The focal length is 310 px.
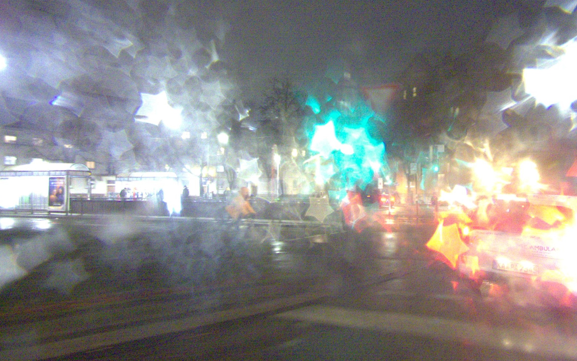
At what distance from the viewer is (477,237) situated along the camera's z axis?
14.1ft

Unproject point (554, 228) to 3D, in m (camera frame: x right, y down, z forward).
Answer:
(3.23, 0.56, 3.67)

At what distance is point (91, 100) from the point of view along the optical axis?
5555 cm

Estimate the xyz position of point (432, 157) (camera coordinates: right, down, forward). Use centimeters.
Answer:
(608, -91, 1287)

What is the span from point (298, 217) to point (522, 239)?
1006cm

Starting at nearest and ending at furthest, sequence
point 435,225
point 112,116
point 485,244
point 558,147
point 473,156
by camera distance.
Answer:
point 485,244 → point 435,225 → point 558,147 → point 473,156 → point 112,116

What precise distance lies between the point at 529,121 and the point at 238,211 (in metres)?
33.4

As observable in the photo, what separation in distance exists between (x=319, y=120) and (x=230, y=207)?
22950 millimetres

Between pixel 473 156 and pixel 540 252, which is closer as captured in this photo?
pixel 540 252

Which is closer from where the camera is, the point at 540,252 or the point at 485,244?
the point at 540,252

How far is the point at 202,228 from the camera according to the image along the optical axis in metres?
4.70

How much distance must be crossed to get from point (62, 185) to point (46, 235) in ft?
54.2

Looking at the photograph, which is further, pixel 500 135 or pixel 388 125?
pixel 500 135

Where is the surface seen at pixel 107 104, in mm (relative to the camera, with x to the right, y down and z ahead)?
(-32268, -12982, 56419)

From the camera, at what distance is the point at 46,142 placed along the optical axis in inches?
1933

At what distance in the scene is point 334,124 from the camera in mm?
6737

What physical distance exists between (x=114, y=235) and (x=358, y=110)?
5.09m

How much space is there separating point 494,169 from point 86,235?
35.4 meters

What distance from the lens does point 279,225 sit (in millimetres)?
13342

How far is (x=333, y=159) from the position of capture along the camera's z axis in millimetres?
6657

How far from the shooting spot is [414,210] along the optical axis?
20.0 metres

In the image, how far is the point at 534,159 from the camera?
2949cm

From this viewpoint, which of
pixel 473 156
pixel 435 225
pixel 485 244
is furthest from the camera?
pixel 473 156
